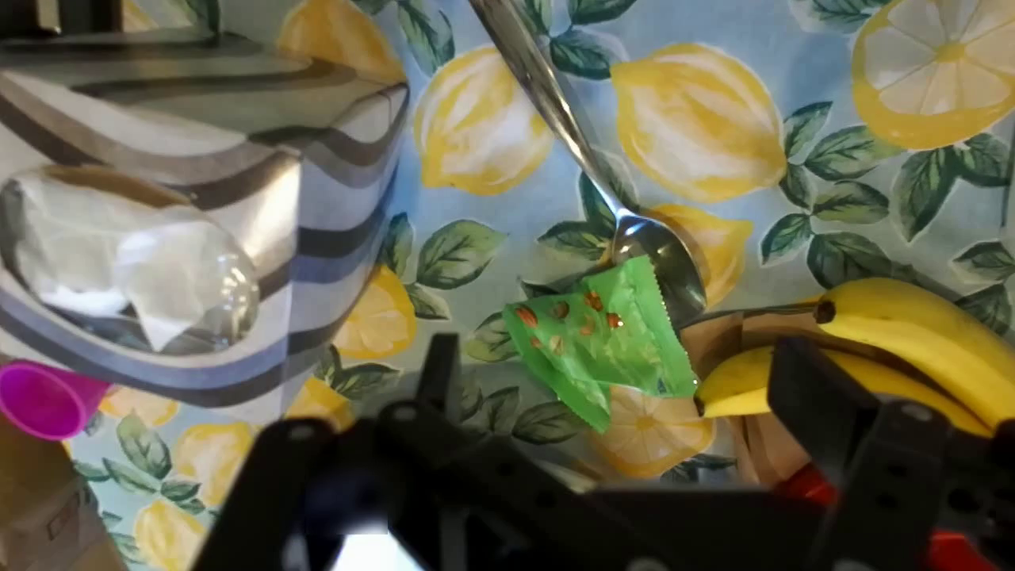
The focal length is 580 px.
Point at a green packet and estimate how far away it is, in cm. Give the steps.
Location: (602, 334)
Edges: (536, 376), (670, 323)
Size in the image = √((670 - 536)² + (376 - 323)²) = 144 px
True size ≈ 7.5 cm
Distance = focal length · true size / size in the image = 580 · 7.5 / 144 = 30.2 cm
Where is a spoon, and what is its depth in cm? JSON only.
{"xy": [567, 126], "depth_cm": 28.2}
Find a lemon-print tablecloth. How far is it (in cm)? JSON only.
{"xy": [519, 225], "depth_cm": 31.1}
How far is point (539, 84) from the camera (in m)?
0.28
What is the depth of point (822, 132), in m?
0.27
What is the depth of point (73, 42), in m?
0.21
